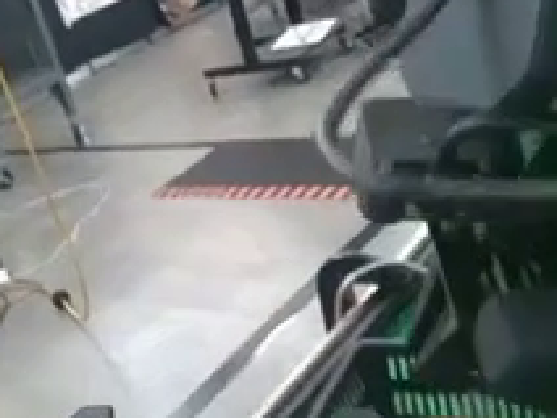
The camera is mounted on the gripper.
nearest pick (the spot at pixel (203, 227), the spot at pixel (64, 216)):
The spot at pixel (203, 227)
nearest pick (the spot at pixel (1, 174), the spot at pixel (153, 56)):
The spot at pixel (1, 174)
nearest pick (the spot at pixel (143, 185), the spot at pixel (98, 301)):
The spot at pixel (98, 301)
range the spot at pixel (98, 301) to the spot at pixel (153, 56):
3.32 m
